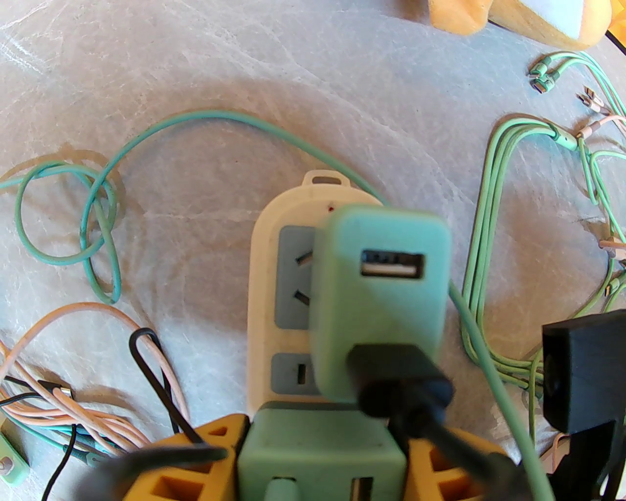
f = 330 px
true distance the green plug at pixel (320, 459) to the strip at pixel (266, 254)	2 inches
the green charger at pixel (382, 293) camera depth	3 inches
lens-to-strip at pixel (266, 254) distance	3 inches
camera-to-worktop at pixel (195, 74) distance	5 inches
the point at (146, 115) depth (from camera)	5 inches
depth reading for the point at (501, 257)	6 inches
